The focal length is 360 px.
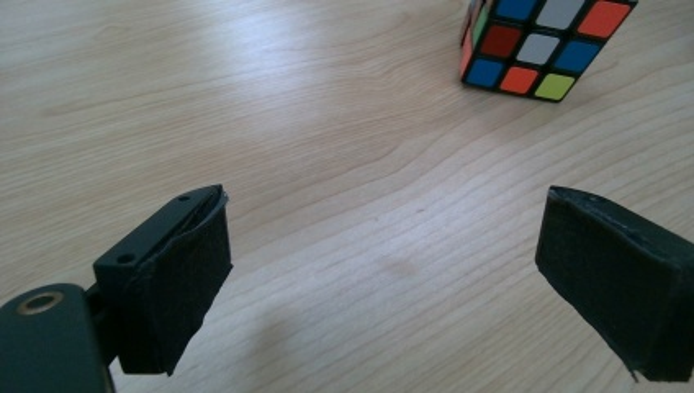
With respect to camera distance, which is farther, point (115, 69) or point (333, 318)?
point (115, 69)

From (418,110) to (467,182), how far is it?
0.05 m

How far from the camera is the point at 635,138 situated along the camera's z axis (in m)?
0.18

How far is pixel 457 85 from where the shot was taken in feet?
0.64

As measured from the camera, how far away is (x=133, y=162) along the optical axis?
6.35 inches

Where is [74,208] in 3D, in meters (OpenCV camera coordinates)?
(-0.114, 0.005, 0.148)

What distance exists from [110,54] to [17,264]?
0.12 metres

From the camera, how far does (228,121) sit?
17.6 centimetres

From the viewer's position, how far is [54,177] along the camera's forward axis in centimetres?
15.6

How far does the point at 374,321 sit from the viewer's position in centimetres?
12.8

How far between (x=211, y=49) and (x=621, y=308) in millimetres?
218

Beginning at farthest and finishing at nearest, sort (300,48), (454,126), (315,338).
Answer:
(300,48) > (454,126) > (315,338)

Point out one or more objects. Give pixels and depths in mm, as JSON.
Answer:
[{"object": "cube", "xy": [544, 45], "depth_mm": 165}]

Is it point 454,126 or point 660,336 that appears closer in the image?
point 660,336

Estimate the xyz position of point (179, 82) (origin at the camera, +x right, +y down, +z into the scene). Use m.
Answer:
(-0.090, -0.061, 0.190)

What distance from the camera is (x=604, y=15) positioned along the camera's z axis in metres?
0.15

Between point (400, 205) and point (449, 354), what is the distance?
61mm

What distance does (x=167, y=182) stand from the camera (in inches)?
6.15
